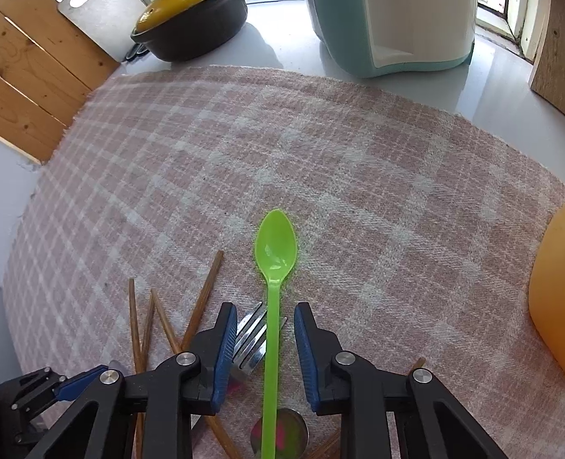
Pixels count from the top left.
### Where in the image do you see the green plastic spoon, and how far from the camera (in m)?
(276, 241), 0.148 m

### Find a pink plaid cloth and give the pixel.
(354, 154)

